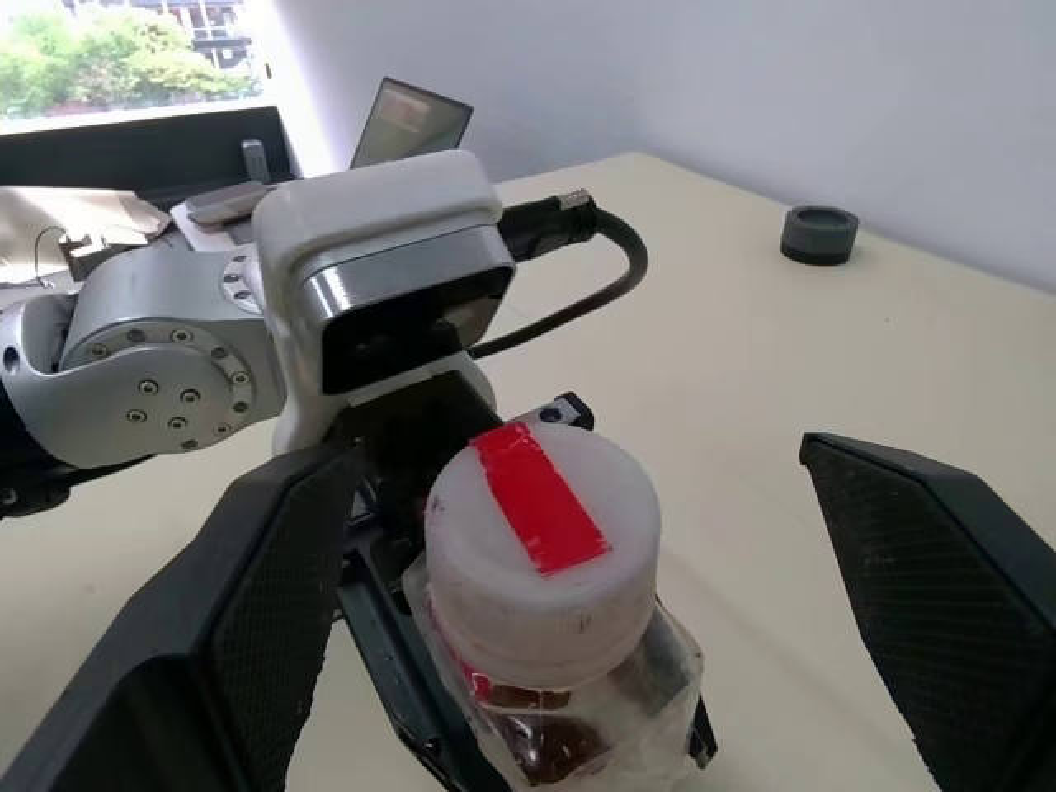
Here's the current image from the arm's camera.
Input: Planning a pinch grasp on the whitish cap: how wide is it? Roughly is fine.
Output: About 4 centimetres
